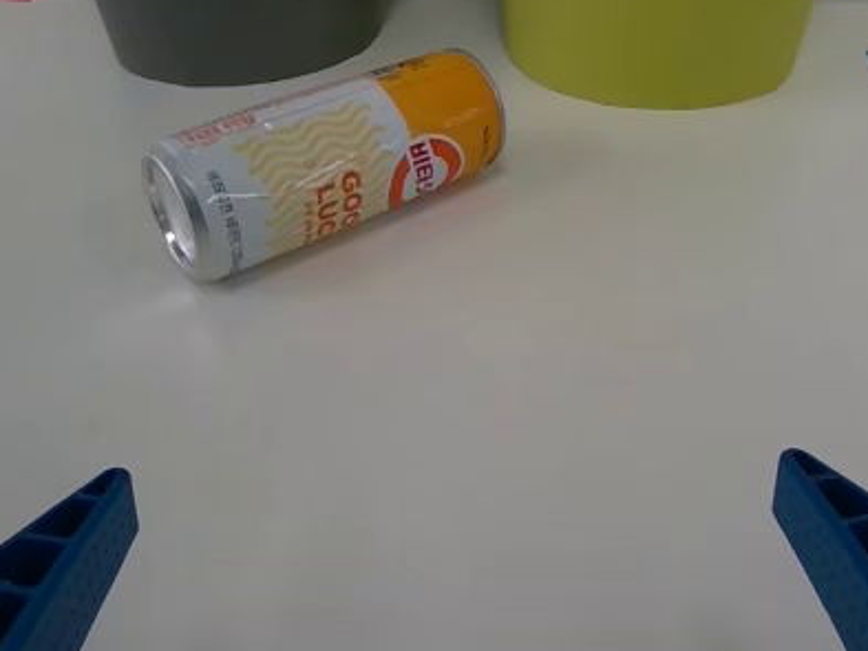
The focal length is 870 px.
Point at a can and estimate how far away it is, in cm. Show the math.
Position in the image: (270, 179)
Edge pixels: (302, 93), (354, 224)
Size in pixels = √((354 − 302)² + (224 − 93)²) = 141 px
Real size ≈ 5.2 cm
Distance = focal length × real size / size in pixels = 870 × 5.2 / 141 = 32.1 cm
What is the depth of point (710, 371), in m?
0.269
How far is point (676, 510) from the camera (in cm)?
22.6
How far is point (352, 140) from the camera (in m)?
0.313
